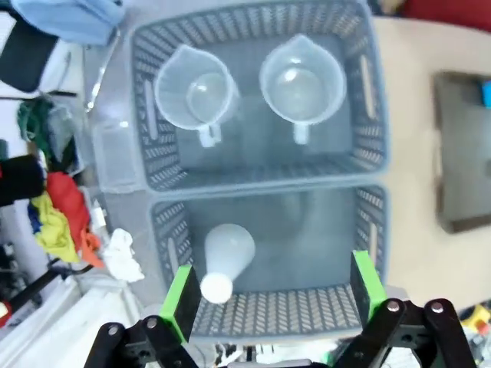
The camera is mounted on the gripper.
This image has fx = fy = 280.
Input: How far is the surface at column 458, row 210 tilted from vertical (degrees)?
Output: 89 degrees
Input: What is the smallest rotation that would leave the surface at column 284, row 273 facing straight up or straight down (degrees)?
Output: 2 degrees
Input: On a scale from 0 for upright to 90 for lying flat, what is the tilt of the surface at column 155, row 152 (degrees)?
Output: 2 degrees
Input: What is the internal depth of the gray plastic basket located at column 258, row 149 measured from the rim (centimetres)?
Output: 12 centimetres
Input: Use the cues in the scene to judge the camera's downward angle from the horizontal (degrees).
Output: 77 degrees
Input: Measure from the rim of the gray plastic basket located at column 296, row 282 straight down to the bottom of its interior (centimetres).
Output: 12 centimetres
